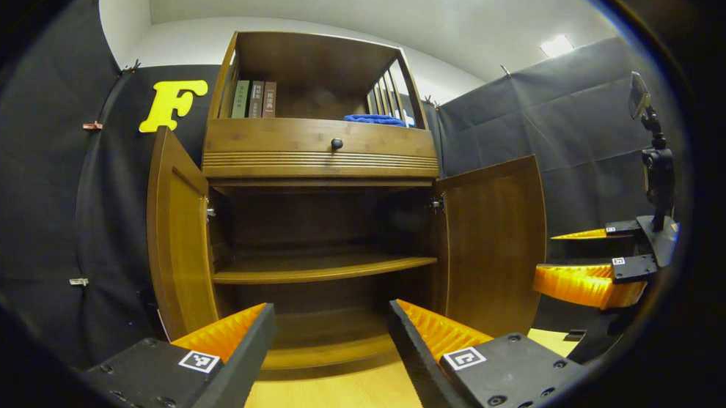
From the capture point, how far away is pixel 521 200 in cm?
37.8

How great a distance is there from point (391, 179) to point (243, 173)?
330mm

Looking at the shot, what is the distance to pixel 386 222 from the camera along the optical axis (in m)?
0.843

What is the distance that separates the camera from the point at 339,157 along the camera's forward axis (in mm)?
490

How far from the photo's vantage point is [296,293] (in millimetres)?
776

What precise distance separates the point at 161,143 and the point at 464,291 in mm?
630

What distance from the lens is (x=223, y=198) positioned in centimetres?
54.3

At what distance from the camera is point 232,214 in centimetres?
67.2

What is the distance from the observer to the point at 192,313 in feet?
0.636

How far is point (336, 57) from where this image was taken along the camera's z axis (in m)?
0.701

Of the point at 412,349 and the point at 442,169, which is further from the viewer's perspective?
the point at 442,169

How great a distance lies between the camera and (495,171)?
42.9 centimetres

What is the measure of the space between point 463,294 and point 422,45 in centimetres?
263.0

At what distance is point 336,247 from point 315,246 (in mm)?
77

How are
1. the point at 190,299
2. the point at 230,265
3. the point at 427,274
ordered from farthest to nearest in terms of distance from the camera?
the point at 427,274 > the point at 230,265 > the point at 190,299

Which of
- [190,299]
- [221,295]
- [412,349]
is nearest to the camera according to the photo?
[412,349]

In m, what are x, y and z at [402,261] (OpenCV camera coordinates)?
(0.103, 0.165, 0.579)

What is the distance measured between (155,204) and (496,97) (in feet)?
5.086

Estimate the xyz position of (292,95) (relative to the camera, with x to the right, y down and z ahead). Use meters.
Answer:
(-0.272, -0.505, 0.834)

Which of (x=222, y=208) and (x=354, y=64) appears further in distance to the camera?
(x=354, y=64)

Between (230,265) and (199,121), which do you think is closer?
(230,265)

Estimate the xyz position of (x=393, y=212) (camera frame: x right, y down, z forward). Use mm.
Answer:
(105, 32, 796)

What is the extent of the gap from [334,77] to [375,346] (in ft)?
3.595
